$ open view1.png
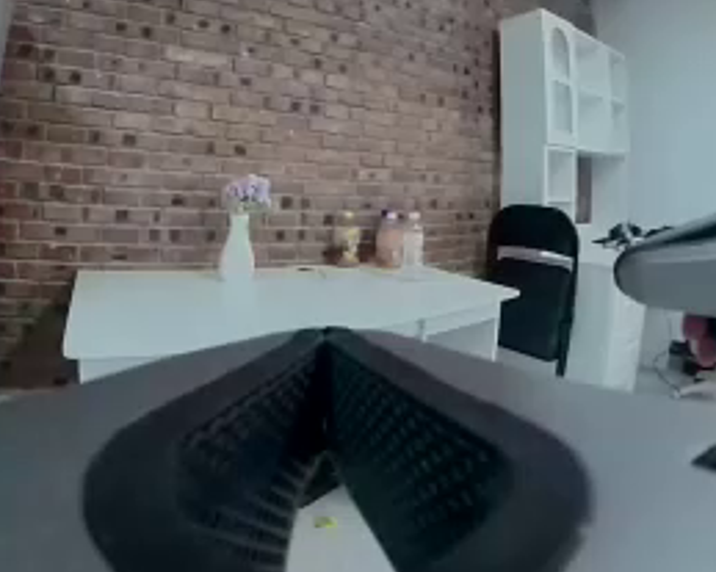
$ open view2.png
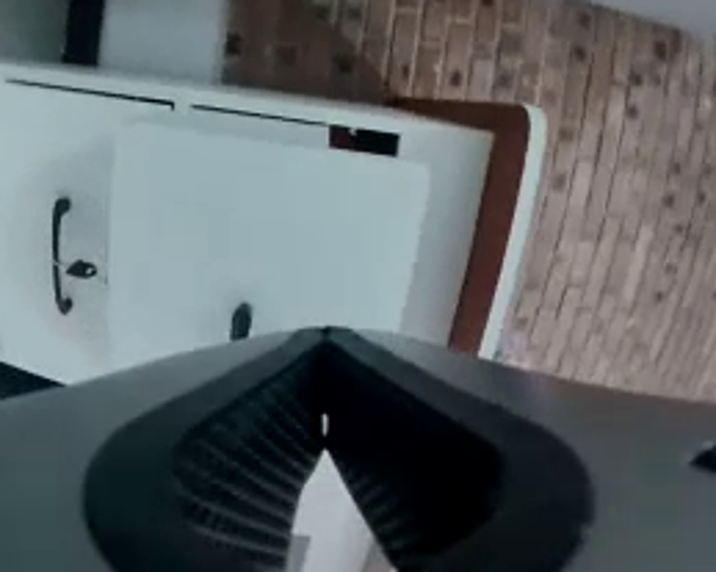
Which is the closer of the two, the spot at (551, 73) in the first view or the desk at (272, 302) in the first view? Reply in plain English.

The desk at (272, 302) in the first view.

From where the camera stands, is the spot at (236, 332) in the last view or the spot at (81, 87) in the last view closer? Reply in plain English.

Pretty sure it's the spot at (236, 332) in the last view.

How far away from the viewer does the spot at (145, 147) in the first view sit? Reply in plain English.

Looks like 1.14 m.

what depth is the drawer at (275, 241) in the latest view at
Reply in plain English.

0.22 m, roughly.

